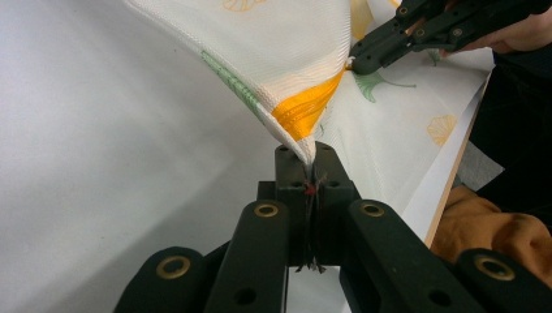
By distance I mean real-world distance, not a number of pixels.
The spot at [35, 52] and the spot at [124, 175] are 6.9 cm apart.
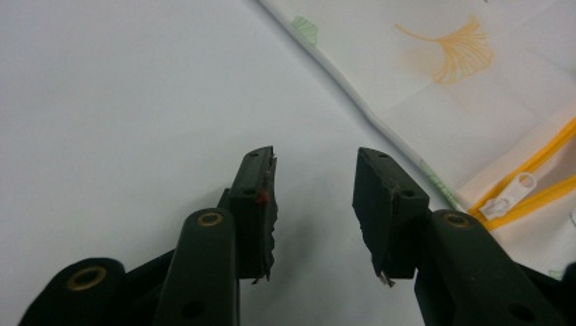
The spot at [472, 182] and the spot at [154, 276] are 15.2 cm apart.
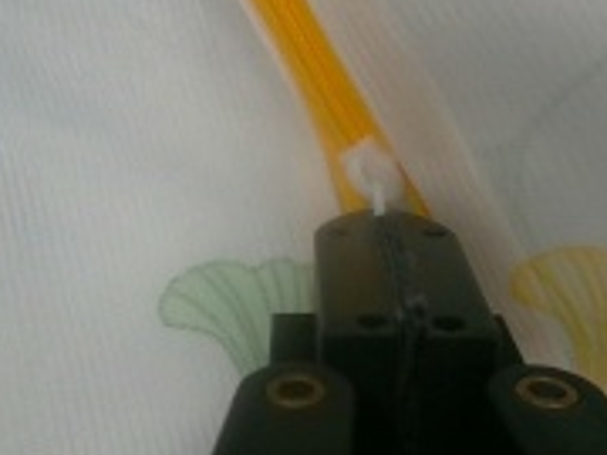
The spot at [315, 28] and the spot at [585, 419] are 7.5 cm apart.
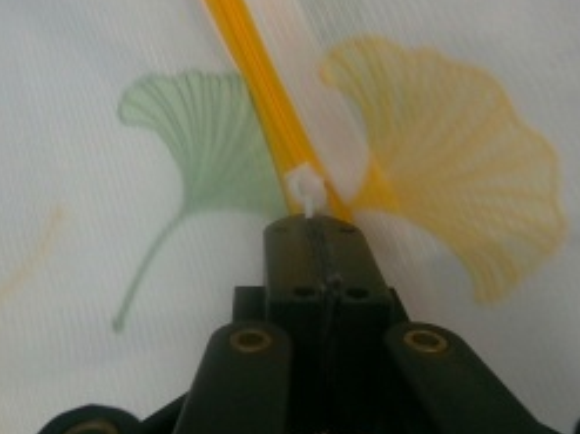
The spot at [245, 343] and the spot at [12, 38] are 11.6 cm apart.
